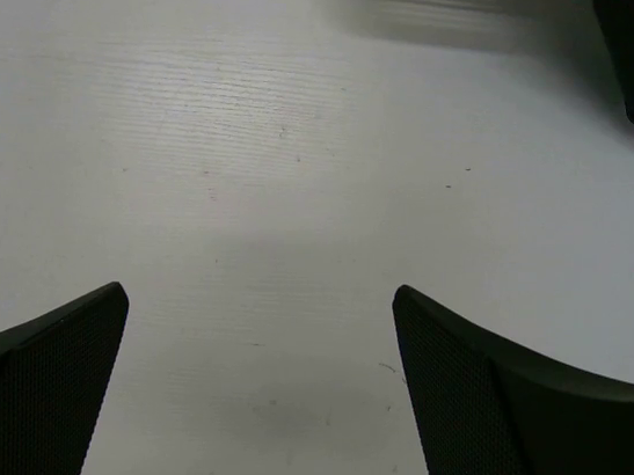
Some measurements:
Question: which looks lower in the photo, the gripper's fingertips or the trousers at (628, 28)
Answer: The gripper's fingertips.

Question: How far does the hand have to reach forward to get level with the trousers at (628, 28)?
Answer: 9in.

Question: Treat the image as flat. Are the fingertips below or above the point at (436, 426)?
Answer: Above.

